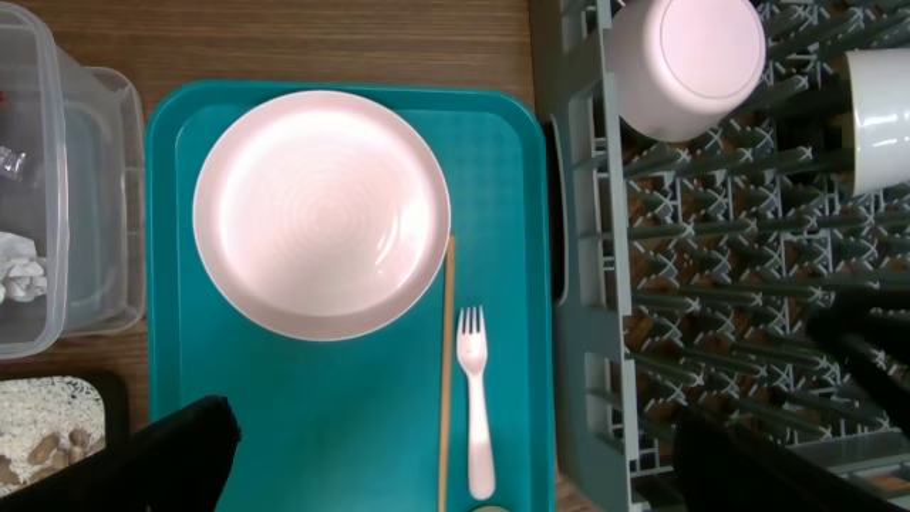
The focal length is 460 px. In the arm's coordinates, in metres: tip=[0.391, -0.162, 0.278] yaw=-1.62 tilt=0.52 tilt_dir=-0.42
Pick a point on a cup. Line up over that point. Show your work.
Cup: pixel (879, 66)
Spot straight below the gripper: (383, 310)
Offset right in the image: about 0.348 m
Offset up in the image: about 0.183 m
Image right, in the arm's axes = (cos(yaw), sin(yaw)) = (cos(-1.62), sin(-1.62)) = (-0.049, -0.999)
Image up, in the arm's axes = (-sin(yaw), cos(yaw)) = (0.999, -0.049)
Move = offset right * image right + offset up * image up = 0.348 * (-0.049, -0.999) + 0.183 * (0.999, -0.049) = (0.166, -0.357) m
Goal = tip + move = (0.391, -0.162) + (0.166, -0.357) = (0.557, -0.519) m
Length of the move = sqrt(0.166^2 + (-0.357)^2) = 0.394 m
Lined up before the move (within 0.02 m)? 0.394 >= 0.02, so no
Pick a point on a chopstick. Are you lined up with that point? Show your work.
Chopstick: pixel (450, 251)
Spot straight below the gripper: (383, 310)
Offset right in the image: about 0.053 m
Offset up in the image: about 0.048 m
Image right, in the arm's axes = (cos(yaw), sin(yaw)) = (cos(-1.62), sin(-1.62)) = (-0.049, -0.999)
Image up, in the arm's axes = (-sin(yaw), cos(yaw)) = (0.999, -0.049)
Move = offset right * image right + offset up * image up = 0.053 * (-0.049, -0.999) + 0.048 * (0.999, -0.049) = (0.045, -0.055) m
Goal = tip + move = (0.391, -0.162) + (0.045, -0.055) = (0.436, -0.217) m
Length of the move = sqrt(0.045^2 + (-0.055)^2) = 0.071 m
Lined up (within 0.02 m)? 0.071 >= 0.02, so no
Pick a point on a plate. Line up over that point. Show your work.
Plate: pixel (323, 211)
Spot straight below the gripper: (383, 310)
Offset right in the image: about -0.047 m
Offset up in the image: about 0.077 m
Image right, in the arm's axes = (cos(yaw), sin(yaw)) = (cos(-1.62), sin(-1.62)) = (-0.049, -0.999)
Image up, in the arm's axes = (-sin(yaw), cos(yaw)) = (0.999, -0.049)
Move = offset right * image right + offset up * image up = -0.047 * (-0.049, -0.999) + 0.077 * (0.999, -0.049) = (0.079, 0.043) m
Goal = tip + move = (0.391, -0.162) + (0.079, 0.043) = (0.470, -0.119) m
Length of the move = sqrt(0.079^2 + 0.043^2) = 0.090 m
Lined up before the move (within 0.02 m)? 0.090 >= 0.02, so no
